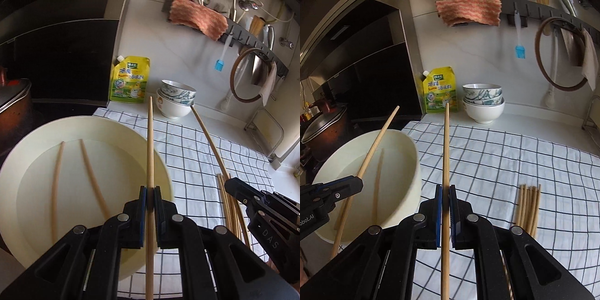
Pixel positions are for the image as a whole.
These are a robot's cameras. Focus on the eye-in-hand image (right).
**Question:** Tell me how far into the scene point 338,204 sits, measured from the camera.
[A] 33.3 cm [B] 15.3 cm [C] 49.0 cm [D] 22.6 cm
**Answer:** [D] 22.6 cm

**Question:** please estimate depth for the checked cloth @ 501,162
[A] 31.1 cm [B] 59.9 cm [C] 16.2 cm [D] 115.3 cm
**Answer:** [A] 31.1 cm

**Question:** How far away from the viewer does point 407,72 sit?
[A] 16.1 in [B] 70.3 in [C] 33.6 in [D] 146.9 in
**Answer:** [A] 16.1 in

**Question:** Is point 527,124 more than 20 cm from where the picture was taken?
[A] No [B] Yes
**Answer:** [B] Yes

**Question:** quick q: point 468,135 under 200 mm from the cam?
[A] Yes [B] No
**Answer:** [B] No

